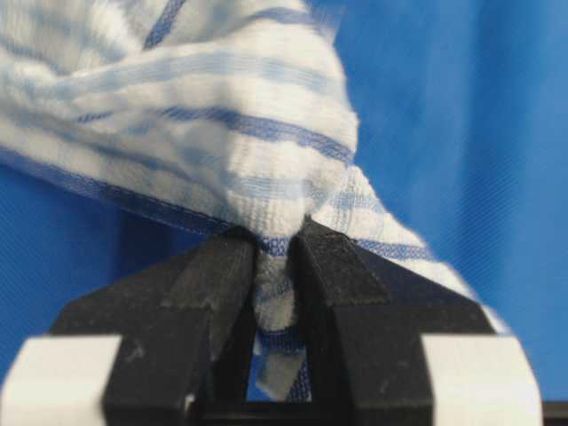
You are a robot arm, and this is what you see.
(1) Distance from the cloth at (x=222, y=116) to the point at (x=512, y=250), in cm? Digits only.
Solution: 10.9
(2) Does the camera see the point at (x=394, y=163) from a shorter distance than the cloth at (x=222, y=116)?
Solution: No
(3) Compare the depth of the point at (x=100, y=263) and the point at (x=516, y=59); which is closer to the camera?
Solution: point at (x=100, y=263)
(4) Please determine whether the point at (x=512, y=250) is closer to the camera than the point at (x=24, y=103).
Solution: No
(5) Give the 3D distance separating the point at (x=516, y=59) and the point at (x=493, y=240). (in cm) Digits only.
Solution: 6.3
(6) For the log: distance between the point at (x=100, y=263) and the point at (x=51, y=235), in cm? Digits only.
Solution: 5.0
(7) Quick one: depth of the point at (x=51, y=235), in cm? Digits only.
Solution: 16.0
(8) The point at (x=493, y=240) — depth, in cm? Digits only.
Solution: 18.1
